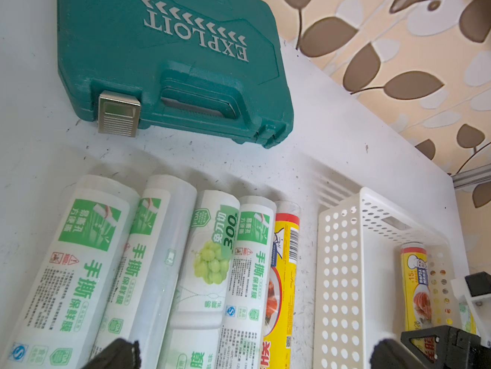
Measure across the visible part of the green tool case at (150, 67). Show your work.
Physical size ≈ 24.2 cm
Edges: (58, 67), (283, 67)
Size in pixels = 283 - 58 = 225 px
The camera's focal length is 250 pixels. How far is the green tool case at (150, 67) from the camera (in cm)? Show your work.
Depth = focal length * physical size / size in pixels = 250 * 24.2 / 225 = 26.9 cm
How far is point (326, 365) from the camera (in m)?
0.313
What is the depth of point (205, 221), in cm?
23.2
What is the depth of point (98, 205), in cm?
18.3
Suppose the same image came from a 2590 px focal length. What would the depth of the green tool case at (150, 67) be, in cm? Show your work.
Depth = focal length * physical size / size in pixels = 2590 * 24.2 / 225 = 278.6 cm
